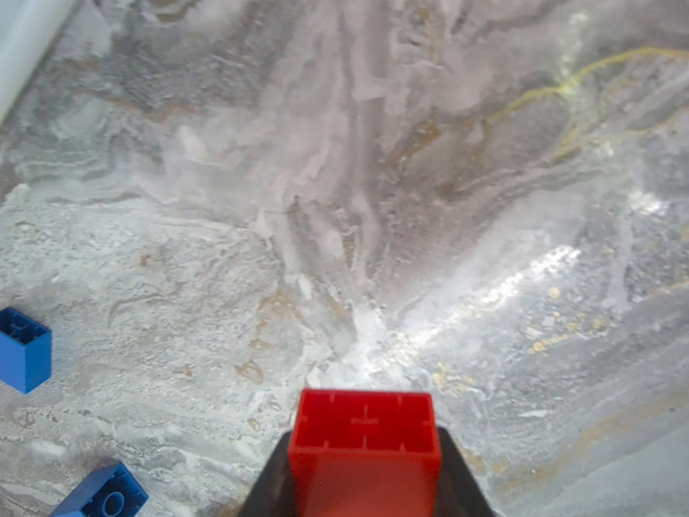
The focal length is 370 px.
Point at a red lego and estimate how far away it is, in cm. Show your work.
Position in the image: (363, 443)
Edge pixels: (291, 470), (438, 474)
Size in the image = sqrt((438 - 291)**2 + (474 - 470)**2) = 147 px
Physical size ~ 3.1 cm
Depth = focal length * physical size / size in the image = 370 * 3.1 / 147 = 7.8 cm
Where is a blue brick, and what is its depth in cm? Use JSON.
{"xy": [15, 339], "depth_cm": 20.9}
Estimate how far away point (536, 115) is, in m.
0.123
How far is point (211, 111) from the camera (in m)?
0.150
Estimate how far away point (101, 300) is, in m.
0.202
